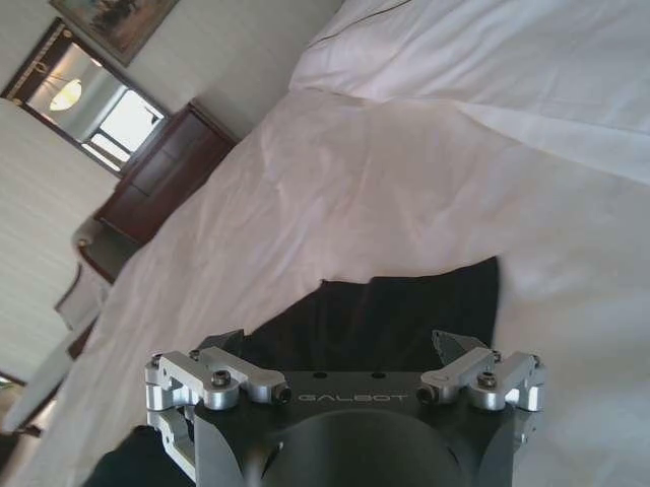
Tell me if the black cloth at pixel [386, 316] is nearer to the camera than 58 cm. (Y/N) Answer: Y
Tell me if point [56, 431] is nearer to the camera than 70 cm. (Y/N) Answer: N
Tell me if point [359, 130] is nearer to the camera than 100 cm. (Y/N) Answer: Y
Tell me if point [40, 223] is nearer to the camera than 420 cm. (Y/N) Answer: Y
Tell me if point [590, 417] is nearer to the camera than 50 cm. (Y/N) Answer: Y
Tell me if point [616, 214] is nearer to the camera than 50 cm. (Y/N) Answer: Y
